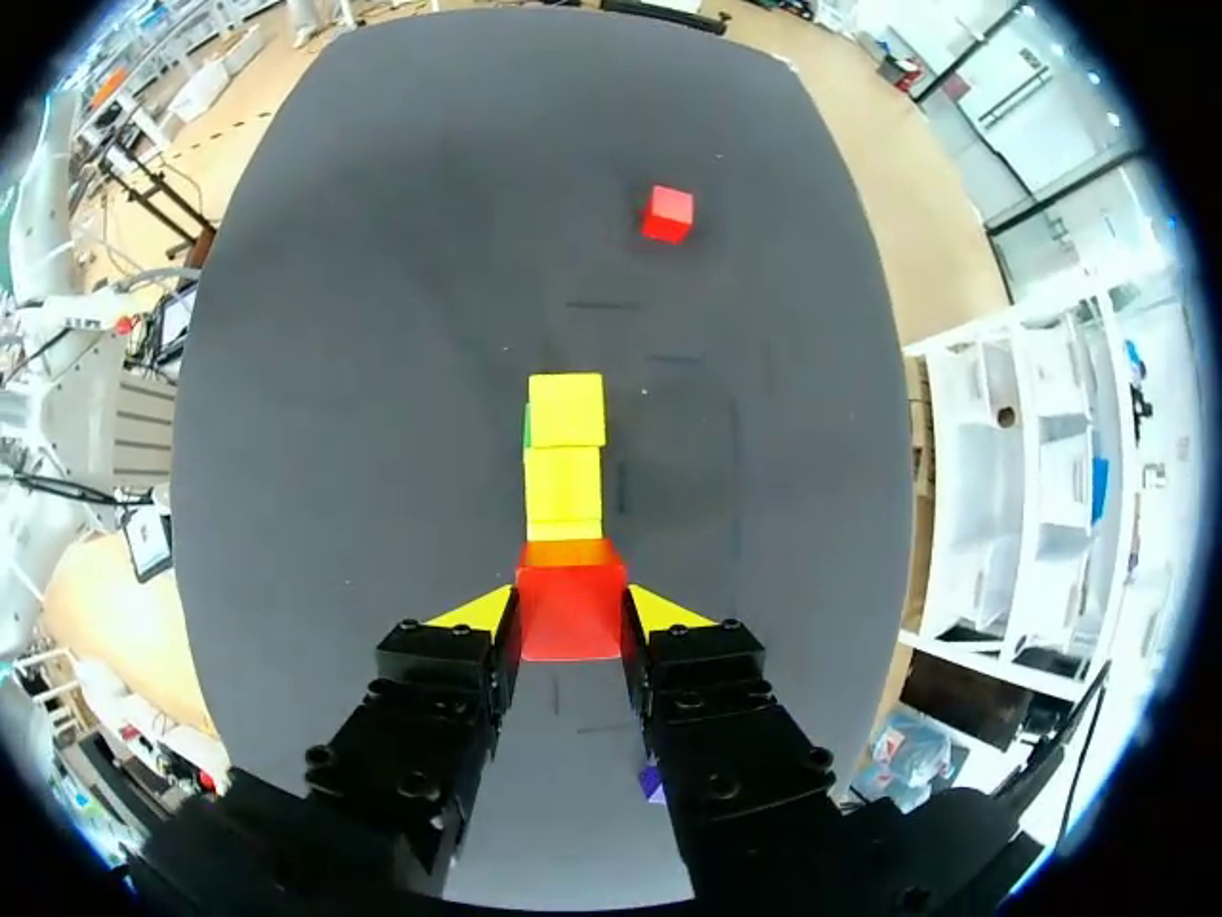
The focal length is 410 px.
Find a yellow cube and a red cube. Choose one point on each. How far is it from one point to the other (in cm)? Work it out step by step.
Yellow cube: pixel (566, 400), depth ≈ 16.6 cm
Red cube: pixel (673, 209), depth ≈ 24.8 cm
Offset across the image ≈ 16.6 cm
Depth offset = 24.8 − 16.6 = 8.2 cm
Straight-line distance = √(offset across the image² + depth offset²) = √(16.6² + 8.2²) = 18.5 cm
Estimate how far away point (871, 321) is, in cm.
29.7
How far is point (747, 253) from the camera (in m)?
0.284
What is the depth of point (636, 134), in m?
0.282
